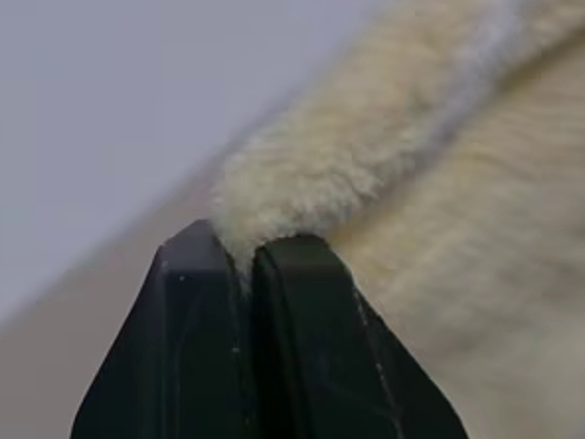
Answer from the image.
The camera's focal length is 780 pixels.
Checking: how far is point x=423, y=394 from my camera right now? 72 millimeters
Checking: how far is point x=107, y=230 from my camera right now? 492 millimeters
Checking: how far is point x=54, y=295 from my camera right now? 478 millimeters
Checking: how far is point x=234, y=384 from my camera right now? 69 millimeters
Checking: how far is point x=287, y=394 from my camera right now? 68 millimeters
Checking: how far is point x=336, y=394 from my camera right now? 68 millimeters
